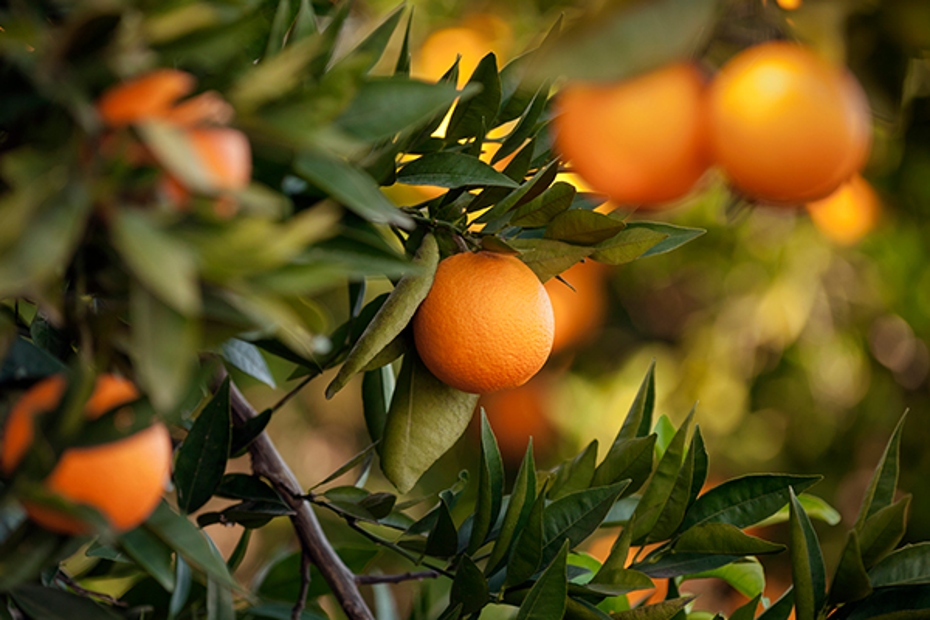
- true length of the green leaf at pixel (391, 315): 10 centimeters
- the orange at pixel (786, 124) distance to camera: 49 centimeters
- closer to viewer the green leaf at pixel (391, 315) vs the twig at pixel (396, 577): the green leaf
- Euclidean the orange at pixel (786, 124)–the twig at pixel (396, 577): 40 centimeters
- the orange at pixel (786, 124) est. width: 7 centimeters
